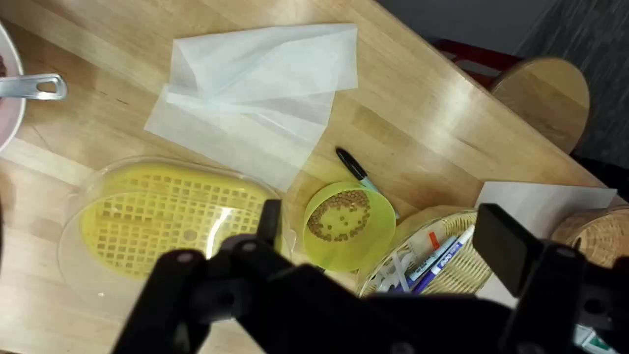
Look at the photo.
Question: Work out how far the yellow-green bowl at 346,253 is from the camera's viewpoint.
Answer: It's about 55.4cm away.

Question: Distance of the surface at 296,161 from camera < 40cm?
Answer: Nope.

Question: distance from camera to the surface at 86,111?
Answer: It's roughly 41.0cm from the lens.

